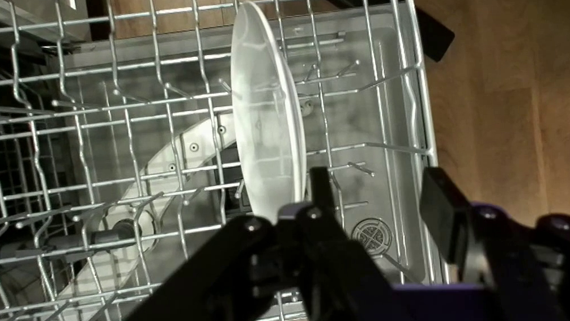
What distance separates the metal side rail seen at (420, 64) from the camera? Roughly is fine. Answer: around 27 centimetres
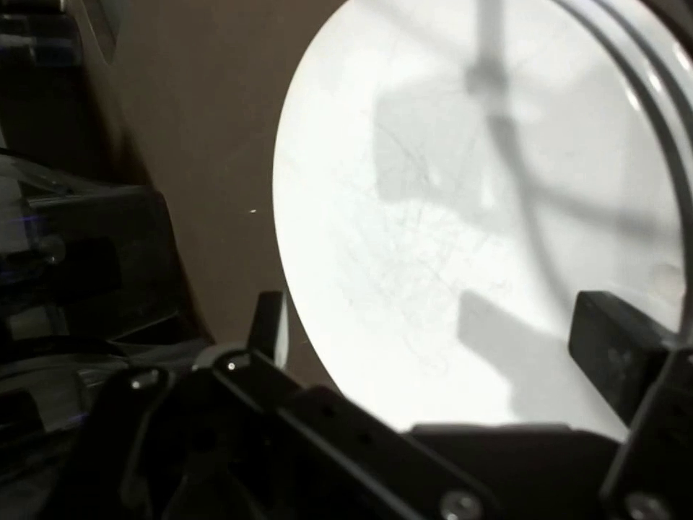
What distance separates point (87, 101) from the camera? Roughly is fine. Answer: around 70 centimetres
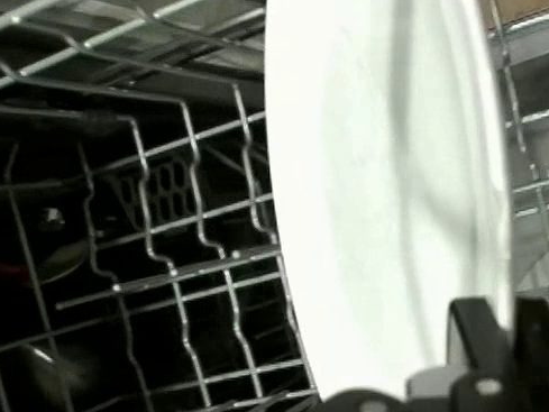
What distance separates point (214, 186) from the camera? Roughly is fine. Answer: around 56 centimetres
